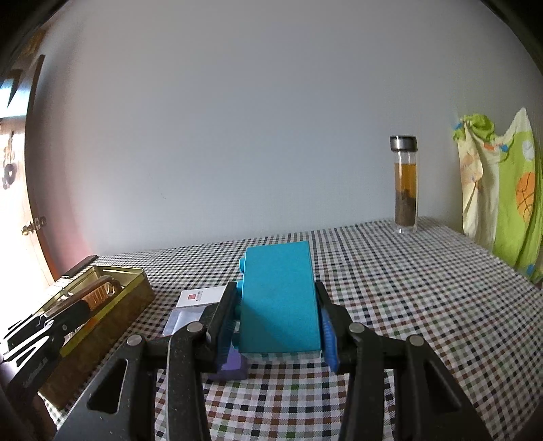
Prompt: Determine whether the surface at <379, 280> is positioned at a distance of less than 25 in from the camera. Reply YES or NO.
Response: YES

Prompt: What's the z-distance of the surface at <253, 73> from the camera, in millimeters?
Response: Looks like 384 mm.

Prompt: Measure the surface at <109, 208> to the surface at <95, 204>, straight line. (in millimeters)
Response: ~78 mm

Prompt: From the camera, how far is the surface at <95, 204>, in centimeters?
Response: Its depth is about 51.8 cm.

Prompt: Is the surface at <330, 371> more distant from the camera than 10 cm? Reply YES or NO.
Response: YES

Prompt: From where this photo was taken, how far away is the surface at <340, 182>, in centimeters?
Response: The surface at <340, 182> sits about 46.6 cm away.

